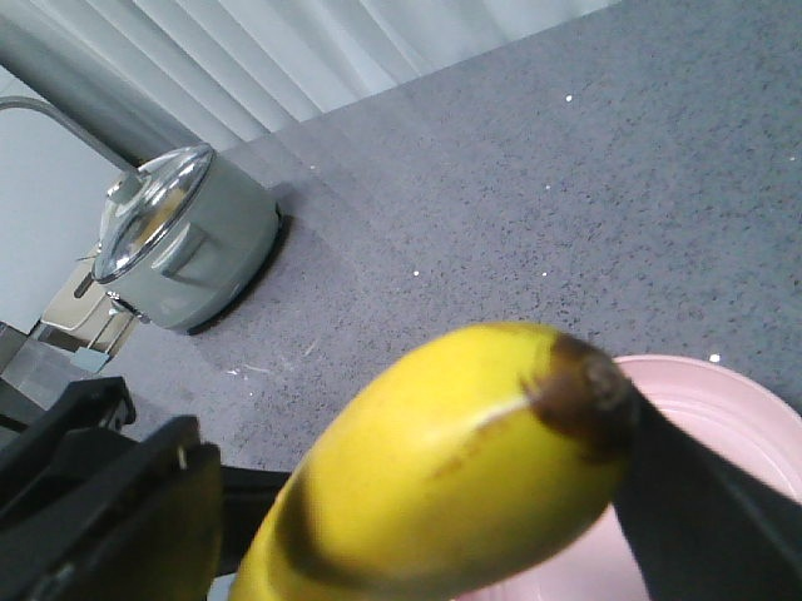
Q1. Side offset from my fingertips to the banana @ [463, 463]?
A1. right by 0.006 m

